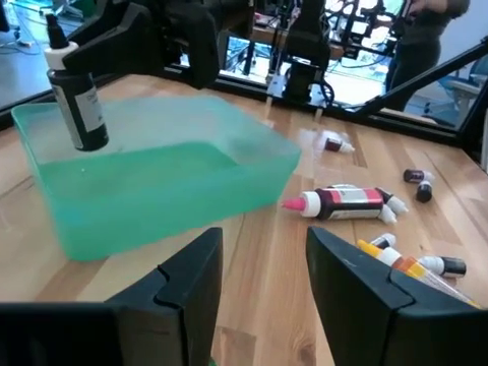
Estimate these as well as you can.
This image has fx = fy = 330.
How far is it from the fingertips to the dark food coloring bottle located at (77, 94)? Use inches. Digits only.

9.7

